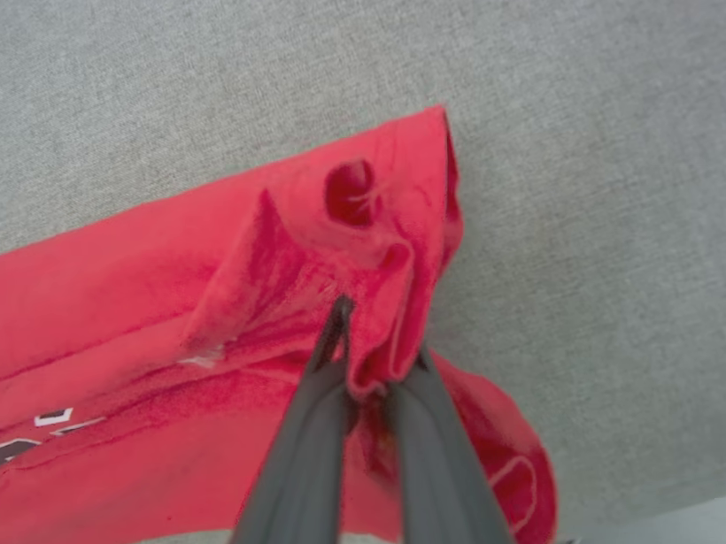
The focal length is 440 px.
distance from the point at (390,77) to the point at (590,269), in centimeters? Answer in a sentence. distance from the point at (390,77) to the point at (590,269) is roughly 9.9 cm
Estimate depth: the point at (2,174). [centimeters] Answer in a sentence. The camera sees the point at (2,174) at a depth of 19.5 cm.
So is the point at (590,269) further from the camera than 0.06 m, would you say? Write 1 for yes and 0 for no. 1
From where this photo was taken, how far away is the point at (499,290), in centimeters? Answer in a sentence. From the viewpoint of this photo, the point at (499,290) is 15.1 cm away.
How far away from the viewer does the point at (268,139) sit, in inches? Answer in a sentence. The point at (268,139) lies at roughly 6.7 in from the camera.
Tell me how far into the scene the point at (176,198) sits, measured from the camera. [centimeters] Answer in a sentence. From where the picture was taken, the point at (176,198) is about 17.2 cm away.
